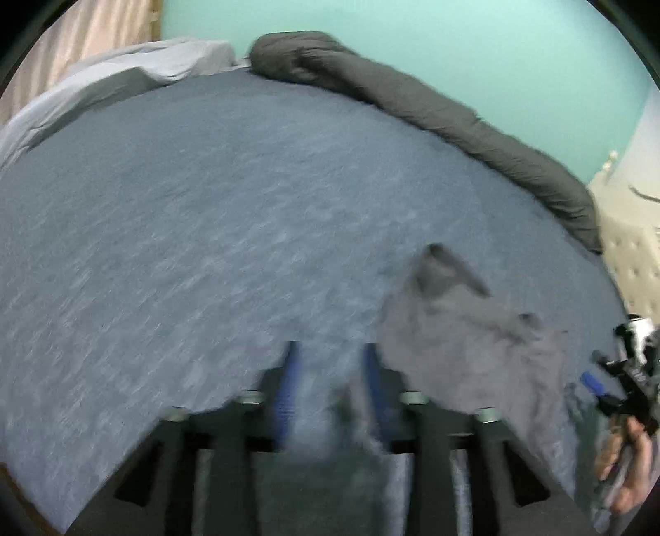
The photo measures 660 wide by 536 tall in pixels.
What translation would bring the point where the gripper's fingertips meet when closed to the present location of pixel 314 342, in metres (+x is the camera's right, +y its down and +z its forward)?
(-0.015, 0.014, 0.071)

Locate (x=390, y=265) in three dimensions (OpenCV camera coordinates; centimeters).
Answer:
(6.2, -1.7, 28.0)

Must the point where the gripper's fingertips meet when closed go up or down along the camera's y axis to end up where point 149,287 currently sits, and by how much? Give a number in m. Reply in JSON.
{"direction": "up", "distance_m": 0.029}

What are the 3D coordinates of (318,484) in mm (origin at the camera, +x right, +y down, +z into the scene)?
(-11, 142, 137)

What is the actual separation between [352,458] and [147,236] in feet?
0.890

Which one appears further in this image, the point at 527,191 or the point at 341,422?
the point at 527,191

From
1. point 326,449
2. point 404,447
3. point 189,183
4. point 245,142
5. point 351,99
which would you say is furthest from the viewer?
point 351,99

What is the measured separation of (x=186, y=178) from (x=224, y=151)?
9.1 centimetres

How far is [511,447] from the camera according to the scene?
49mm

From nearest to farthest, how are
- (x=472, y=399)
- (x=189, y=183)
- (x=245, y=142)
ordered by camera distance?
(x=472, y=399) < (x=189, y=183) < (x=245, y=142)

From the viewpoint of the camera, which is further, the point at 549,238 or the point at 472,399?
the point at 549,238

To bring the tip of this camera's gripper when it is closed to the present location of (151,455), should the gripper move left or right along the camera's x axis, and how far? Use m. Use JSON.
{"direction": "left", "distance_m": 0.052}

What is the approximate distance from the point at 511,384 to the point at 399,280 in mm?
192

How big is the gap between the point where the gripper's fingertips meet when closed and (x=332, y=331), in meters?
0.082

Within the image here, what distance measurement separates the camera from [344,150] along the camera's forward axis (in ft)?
1.428

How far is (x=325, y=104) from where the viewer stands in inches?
24.55

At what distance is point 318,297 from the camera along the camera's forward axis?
0.746 feet

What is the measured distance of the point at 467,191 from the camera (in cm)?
52.1

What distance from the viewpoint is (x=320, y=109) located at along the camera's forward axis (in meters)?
0.579

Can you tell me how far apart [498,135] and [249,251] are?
3.376 feet

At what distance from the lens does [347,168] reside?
15.40 inches

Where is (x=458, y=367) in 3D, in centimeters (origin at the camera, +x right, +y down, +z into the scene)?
(13.1, 9.1, 23.5)

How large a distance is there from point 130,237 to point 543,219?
1140mm

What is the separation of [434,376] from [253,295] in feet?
0.602

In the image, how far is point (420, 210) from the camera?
14.84 inches

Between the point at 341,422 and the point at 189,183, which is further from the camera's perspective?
the point at 189,183

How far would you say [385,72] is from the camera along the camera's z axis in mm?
675
